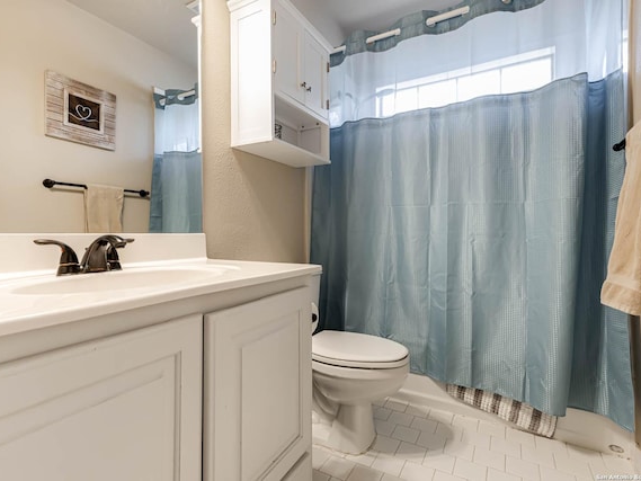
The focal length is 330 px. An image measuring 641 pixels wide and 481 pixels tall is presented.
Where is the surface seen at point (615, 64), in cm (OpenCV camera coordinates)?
(118, -70, 125)

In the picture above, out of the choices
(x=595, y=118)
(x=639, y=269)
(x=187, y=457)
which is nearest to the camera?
(x=187, y=457)

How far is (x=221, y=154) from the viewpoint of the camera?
1365 millimetres

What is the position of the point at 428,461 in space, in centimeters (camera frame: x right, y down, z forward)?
(44, 90, 131)

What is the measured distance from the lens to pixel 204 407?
2.24ft

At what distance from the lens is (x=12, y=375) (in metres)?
0.42

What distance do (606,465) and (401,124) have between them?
5.66 ft

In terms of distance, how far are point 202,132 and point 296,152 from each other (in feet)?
1.36

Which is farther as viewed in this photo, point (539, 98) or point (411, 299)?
point (411, 299)

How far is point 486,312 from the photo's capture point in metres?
1.52

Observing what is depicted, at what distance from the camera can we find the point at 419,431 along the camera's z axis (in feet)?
4.94

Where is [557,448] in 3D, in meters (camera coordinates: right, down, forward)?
(1.02, 0.90, 1.36)

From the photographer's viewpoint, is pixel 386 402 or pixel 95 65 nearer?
pixel 95 65

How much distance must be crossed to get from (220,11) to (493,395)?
210 cm

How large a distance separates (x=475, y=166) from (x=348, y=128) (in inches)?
28.7

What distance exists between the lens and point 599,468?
1.24 m

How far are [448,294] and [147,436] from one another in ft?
4.55

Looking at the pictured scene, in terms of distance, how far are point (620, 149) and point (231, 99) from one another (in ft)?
4.93

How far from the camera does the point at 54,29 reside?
0.90 m

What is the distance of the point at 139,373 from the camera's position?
0.56 m

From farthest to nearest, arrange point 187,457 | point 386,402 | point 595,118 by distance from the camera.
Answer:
point 386,402
point 595,118
point 187,457

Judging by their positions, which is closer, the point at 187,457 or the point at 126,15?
the point at 187,457

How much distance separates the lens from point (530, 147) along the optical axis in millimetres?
1401
